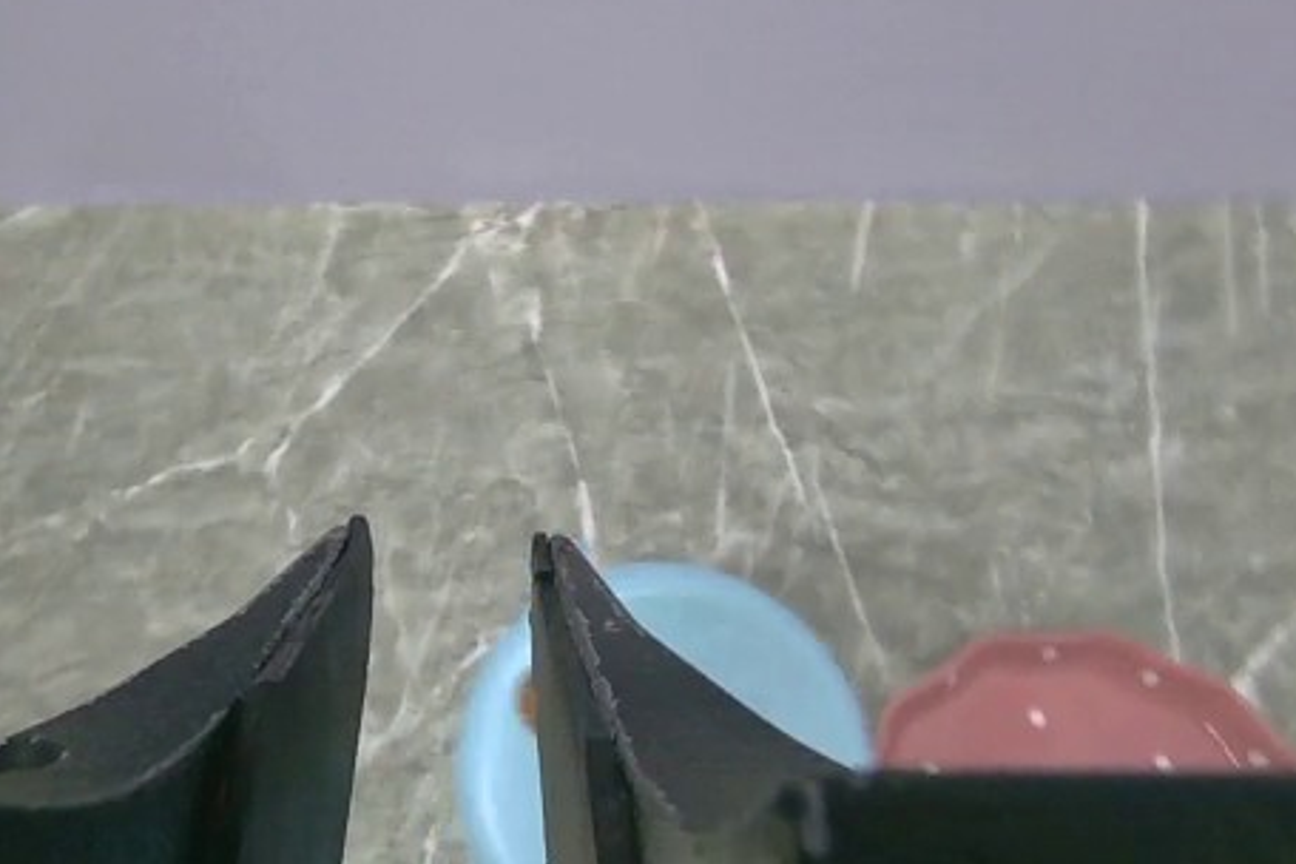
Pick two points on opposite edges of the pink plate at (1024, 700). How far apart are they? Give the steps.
Physical span ≈ 14.2 cm
Edges: (894, 700), (1249, 704)
Span in pixels = sqrt((1249 - 894)^2 + (704 - 700)^2) = 355 px
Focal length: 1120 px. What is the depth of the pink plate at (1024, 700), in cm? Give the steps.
Depth = focal length * physical span / span in pixels = 1120 * 14.2 / 355 = 44.8 cm
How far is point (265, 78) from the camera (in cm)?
53.1
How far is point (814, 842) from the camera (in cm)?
3.2
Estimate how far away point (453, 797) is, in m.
0.437
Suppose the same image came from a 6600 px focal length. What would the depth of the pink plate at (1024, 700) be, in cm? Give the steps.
Depth = focal length * physical span / span in pixels = 6600 * 14.2 / 355 = 264.0 cm
